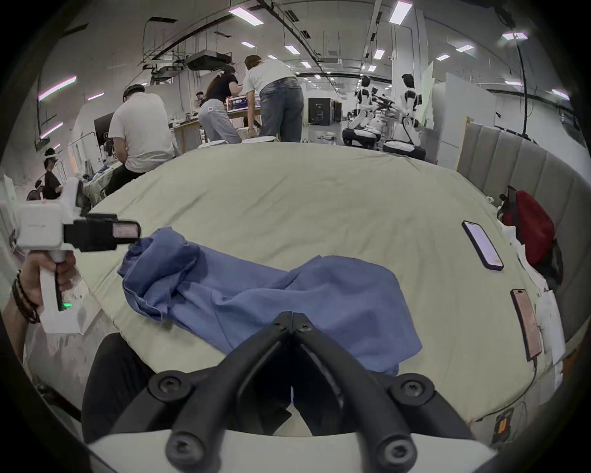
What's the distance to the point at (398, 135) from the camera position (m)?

Estimated at 2.882 m.

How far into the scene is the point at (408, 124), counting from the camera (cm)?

Looks like 197.9 cm.

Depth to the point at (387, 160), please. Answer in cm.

About 71.9 cm from the camera.

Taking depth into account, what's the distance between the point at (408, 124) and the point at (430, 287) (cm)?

About 296.7 cm.

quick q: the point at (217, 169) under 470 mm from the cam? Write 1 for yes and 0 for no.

0

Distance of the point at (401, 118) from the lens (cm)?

The point at (401, 118) sits about 202.3 cm away.

